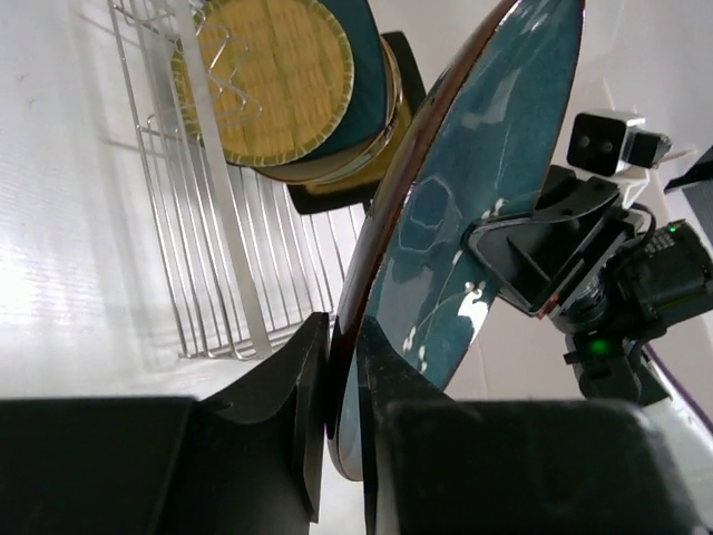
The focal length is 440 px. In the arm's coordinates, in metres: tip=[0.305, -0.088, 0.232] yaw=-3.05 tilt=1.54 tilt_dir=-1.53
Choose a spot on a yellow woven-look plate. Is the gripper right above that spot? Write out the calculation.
Yellow woven-look plate: pixel (283, 71)
Where the gripper would land: left of the picture
Error right in the picture ~ 0.055 m
Error up in the picture ~ 0.326 m
Picture right, in the arm's axes = (cos(yaw), sin(yaw)) = (cos(-3.05), sin(-3.05)) = (-0.996, -0.091)
Picture up, in the arm's axes = (-sin(yaw), cos(yaw)) = (0.091, -0.996)
Move = error right * picture right + error up * picture up = 0.055 * (-0.996, -0.091) + 0.326 * (0.091, -0.996) = (-0.025, -0.330) m
Target = tip + move = (0.305, -0.088) + (-0.025, -0.330) = (0.280, -0.418) m
Length of the move = sqrt((-0.025)**2 + (-0.330)**2) = 0.331 m
Lined up (within 0.02 m)? 0.331 >= 0.02, so no
